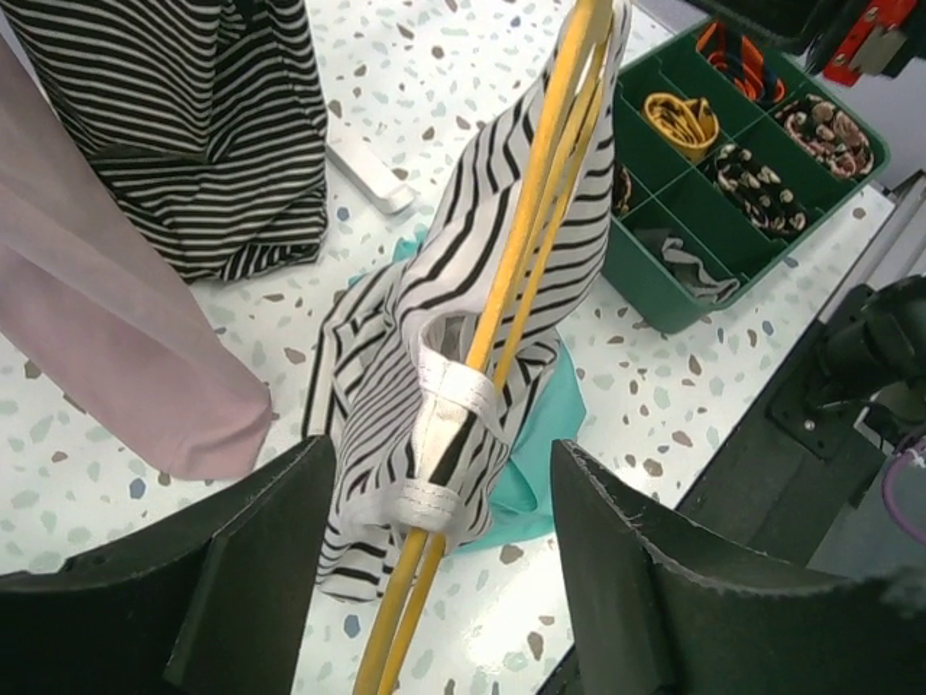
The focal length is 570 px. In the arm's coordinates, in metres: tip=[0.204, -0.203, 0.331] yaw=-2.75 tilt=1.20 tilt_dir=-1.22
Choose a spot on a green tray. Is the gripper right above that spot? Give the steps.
Green tray: pixel (659, 297)
Going straight down, the gripper lands at: (441, 445)
Gap right in the image ≈ 0.209 m
Gap up in the image ≈ 0.191 m
Image right, in the arm's axes = (cos(yaw), sin(yaw)) = (cos(-2.75), sin(-2.75)) = (-0.924, -0.382)
Image up, in the arm's axes = (-sin(yaw), cos(yaw)) = (0.382, -0.924)
Move = gap right · image right + gap up · image up = 0.209 · (-0.924, -0.382) + 0.191 · (0.382, -0.924) = (-0.120, -0.256) m
Goal = tip + move = (0.204, -0.203) + (-0.120, -0.256) = (0.084, -0.459) m
Distance to move = √((-0.120)² + (-0.256)²) = 0.283 m
Lined up (within 0.02 m)? 0.283 ≥ 0.02, so no
